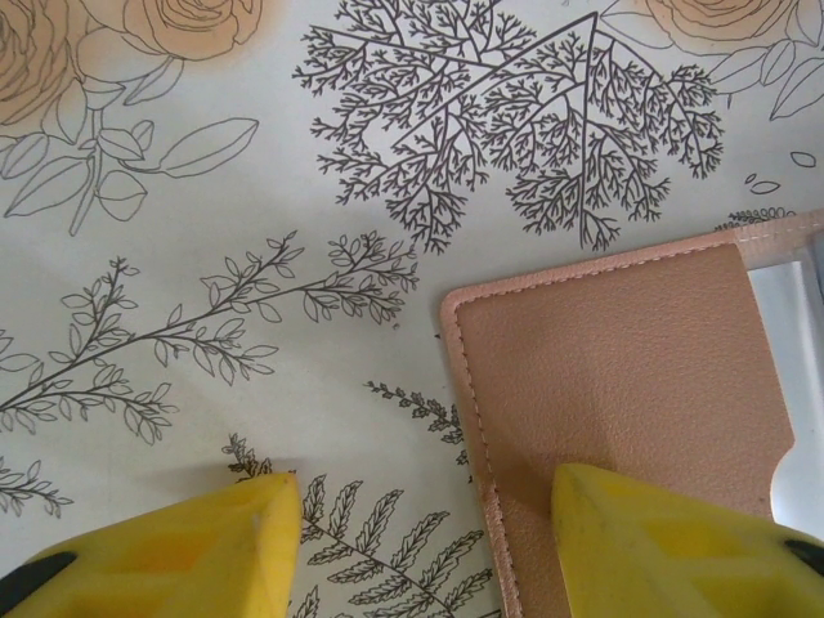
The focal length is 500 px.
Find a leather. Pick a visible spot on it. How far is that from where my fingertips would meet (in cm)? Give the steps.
Where the fingertips would meet: pixel (426, 493), depth: about 9.4 cm
Leather: pixel (618, 374), depth: about 9.7 cm
Ahead = object depth - fingertip depth = 9.7 - 9.4 = 0.3 cm
Right of the fingertips: about 3.7 cm
Down from the fingertips: about -2.2 cm
Straight-line distance = sqrt(ahead^2 + right^2 + down^2) = sqrt(0.3^2 + 3.7^2 + (-2.2)^2) = 4.3 cm
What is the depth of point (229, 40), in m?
0.098
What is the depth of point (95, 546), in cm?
6.6
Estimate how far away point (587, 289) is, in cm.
9.9
